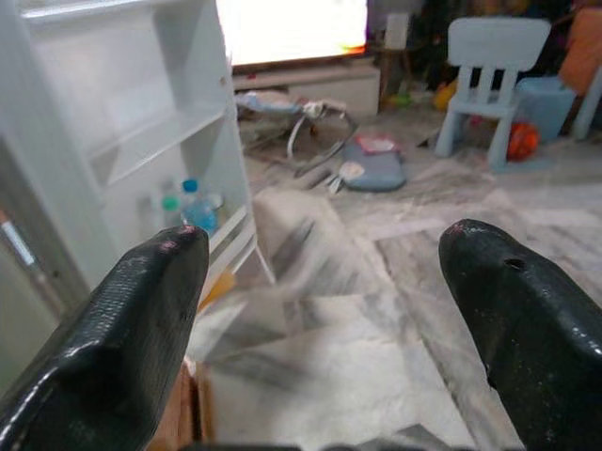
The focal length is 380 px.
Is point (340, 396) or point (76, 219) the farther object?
point (340, 396)

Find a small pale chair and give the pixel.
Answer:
(494, 70)

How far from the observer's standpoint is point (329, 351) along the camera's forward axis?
3.290ft

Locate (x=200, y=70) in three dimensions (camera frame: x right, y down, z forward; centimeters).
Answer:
(-19.0, -28.6, 71.2)

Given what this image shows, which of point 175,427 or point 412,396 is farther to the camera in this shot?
point 412,396

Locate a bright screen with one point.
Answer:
(293, 32)

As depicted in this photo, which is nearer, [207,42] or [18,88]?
[18,88]

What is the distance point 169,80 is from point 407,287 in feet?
2.833

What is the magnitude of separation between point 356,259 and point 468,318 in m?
1.209

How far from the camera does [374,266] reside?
4.123 ft

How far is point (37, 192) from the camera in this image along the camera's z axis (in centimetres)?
48.2

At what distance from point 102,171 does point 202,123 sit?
21.6 centimetres

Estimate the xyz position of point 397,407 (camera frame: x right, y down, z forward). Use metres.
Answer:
(0.214, 0.416, 0.874)

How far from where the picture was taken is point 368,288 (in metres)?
1.174

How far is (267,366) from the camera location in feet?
3.203

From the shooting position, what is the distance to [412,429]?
2.736 ft

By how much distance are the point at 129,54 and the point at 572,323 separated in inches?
27.53

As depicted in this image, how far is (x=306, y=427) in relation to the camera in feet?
2.766

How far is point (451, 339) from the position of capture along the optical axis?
100.9 centimetres
